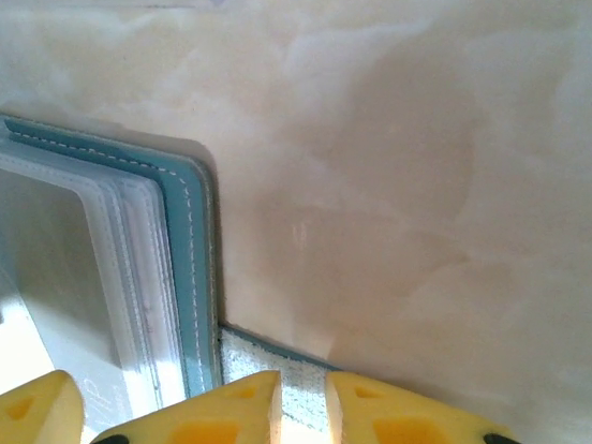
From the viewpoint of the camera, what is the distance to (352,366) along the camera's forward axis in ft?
0.287

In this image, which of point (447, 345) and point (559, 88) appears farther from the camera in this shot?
point (447, 345)

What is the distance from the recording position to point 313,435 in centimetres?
10.3

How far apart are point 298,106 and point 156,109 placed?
1.22 inches

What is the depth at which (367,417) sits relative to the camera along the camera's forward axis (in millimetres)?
68

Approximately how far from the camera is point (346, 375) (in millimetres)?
83

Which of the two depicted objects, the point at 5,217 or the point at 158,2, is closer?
the point at 158,2

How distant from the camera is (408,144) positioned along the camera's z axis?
6.3 cm

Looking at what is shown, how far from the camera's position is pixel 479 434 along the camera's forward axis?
6.1 centimetres

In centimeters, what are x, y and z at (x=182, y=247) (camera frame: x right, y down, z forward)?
(-2.4, 0.5, 8.9)

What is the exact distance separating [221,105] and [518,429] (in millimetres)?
80

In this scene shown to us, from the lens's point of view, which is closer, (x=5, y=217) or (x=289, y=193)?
(x=289, y=193)

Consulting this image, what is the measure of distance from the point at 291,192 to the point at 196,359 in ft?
0.170

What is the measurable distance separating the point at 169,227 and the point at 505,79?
66 mm

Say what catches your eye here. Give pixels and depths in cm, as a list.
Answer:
- pale marbled table (444,183): 6.3 cm

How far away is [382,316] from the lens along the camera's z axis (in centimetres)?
7.9

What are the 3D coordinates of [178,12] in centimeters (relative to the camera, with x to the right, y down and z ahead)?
(-2.0, -3.5, 7.1)

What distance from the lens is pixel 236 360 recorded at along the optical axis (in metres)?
0.102
